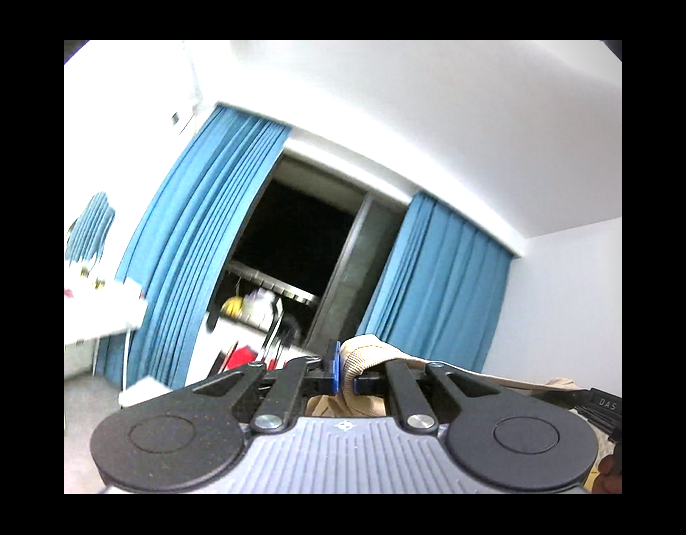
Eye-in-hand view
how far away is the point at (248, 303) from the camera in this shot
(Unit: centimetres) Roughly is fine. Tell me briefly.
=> About 202 cm from the camera.
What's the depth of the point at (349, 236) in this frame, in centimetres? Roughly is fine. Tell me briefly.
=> Approximately 213 cm.
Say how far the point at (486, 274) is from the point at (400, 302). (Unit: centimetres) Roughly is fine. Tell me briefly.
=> Somewhere around 98 cm.
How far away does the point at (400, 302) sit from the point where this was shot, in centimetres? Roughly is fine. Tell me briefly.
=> Roughly 199 cm.
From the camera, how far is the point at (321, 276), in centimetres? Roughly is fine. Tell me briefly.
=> Maybe 213 cm.
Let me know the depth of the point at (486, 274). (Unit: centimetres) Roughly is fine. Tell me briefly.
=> Estimated at 223 cm.
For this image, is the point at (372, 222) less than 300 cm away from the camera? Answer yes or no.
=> Yes.
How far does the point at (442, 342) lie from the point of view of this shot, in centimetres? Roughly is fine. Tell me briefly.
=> About 208 cm from the camera.
